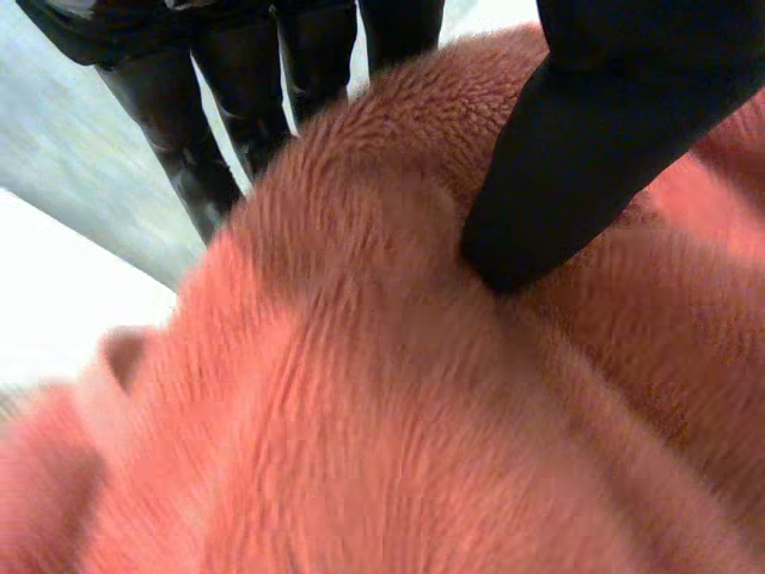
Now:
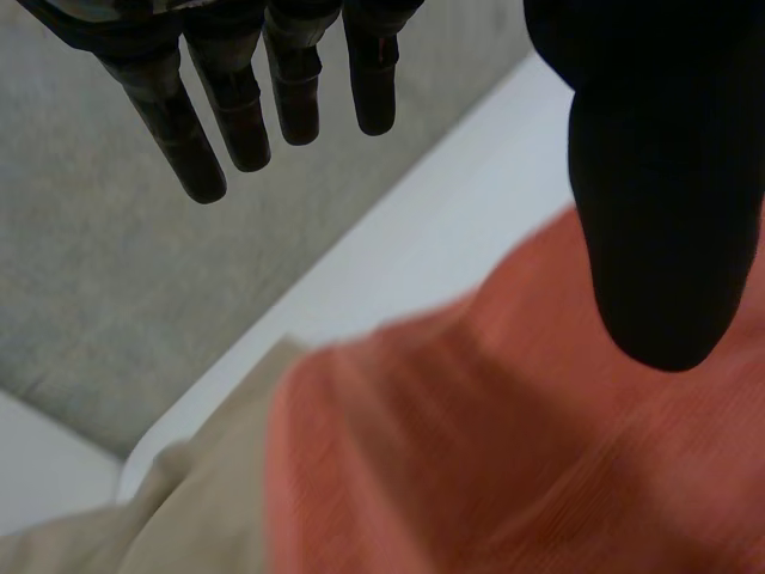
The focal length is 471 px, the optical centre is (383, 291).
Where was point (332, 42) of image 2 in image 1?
out of view
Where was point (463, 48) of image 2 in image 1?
out of view
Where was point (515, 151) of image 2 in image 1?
out of view
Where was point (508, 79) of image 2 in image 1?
out of view
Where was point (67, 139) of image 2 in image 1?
out of view
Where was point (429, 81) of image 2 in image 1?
out of view
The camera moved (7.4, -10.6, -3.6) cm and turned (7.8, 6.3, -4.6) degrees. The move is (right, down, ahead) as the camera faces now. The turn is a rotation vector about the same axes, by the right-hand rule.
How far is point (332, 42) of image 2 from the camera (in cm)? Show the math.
In image 1: out of view, so can't triangulate
Depth by eye ≈ 57.6 cm
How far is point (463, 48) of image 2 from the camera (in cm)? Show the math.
In image 1: out of view, so can't triangulate
Depth by eye ≈ 64.1 cm
